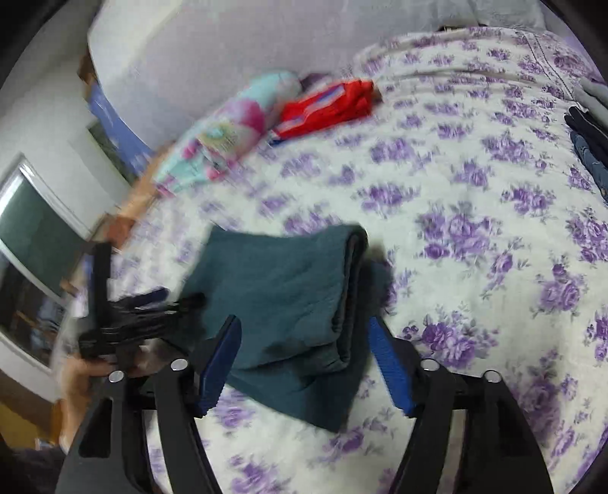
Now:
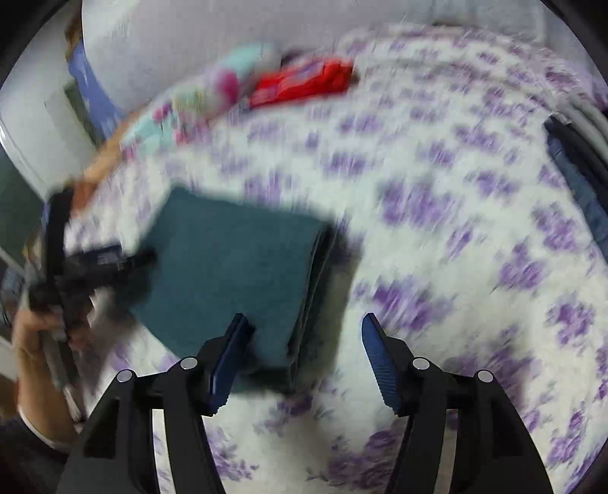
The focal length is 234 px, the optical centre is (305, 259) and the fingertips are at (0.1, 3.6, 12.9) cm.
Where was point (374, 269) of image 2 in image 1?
[420, 308]
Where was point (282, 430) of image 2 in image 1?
[335, 465]
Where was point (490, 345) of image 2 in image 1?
[532, 372]
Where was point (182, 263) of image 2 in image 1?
[228, 300]
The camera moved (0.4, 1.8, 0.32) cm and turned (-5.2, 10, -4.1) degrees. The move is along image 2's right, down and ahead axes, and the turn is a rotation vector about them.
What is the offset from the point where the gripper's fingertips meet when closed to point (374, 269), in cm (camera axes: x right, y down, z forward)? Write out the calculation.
Match in image 1: (420, 308)
Lens distortion: too large to triangulate
Depth ≈ 16.3 cm
Right of the camera ≈ 5.0 cm
Down from the camera ≈ 0.8 cm
Offset = (right, down, depth) - fingertips = (5.0, 0.8, 16.3) - (0.1, 3.6, 12.9) = (4.9, -2.8, 3.4) cm
Between the fingers? no
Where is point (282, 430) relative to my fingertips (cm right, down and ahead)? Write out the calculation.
Match in image 1: (335, 465)
Lens distortion: too large to triangulate
Depth ≈ 11.8 cm
Right of the camera ≈ -1.4 cm
Down from the camera ≈ 10.8 cm
Offset = (right, down, depth) - fingertips = (-1.4, 10.8, 11.8) - (0.1, 3.6, 12.9) = (-1.5, 7.2, -1.1) cm
Between the fingers? no
